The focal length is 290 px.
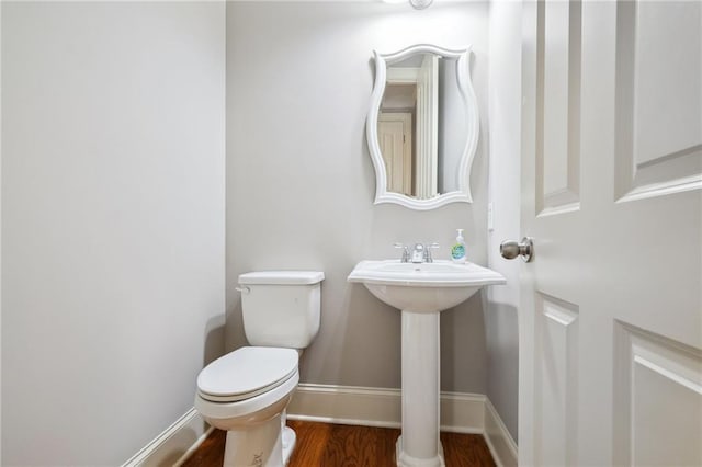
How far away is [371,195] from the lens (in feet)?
5.28

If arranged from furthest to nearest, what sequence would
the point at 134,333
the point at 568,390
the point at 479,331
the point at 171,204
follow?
the point at 479,331
the point at 171,204
the point at 134,333
the point at 568,390

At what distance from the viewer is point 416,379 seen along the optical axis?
1.22 metres

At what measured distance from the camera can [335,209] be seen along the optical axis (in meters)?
1.62

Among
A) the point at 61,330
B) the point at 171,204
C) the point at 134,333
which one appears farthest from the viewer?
the point at 171,204

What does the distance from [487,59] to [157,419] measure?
225 centimetres

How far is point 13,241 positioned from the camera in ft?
2.48

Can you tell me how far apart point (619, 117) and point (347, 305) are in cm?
138

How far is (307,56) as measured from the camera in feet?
5.40

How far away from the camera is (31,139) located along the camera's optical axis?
31.1 inches

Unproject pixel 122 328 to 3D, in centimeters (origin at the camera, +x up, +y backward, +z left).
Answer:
(-33, -104, 81)

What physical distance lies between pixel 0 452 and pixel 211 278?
888 mm

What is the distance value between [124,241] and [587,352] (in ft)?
4.39

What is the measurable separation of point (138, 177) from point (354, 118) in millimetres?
1053

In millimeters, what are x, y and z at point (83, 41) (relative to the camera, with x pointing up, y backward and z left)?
(598, -915, 829)

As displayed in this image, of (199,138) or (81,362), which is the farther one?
(199,138)

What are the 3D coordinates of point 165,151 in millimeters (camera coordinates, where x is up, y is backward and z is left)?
(343, -1236, 780)

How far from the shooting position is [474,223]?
5.06 ft

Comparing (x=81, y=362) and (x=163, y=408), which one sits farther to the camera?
(x=163, y=408)

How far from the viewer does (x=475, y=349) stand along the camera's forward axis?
154 centimetres

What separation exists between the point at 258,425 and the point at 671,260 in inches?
48.4

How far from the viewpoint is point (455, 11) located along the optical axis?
1552 mm
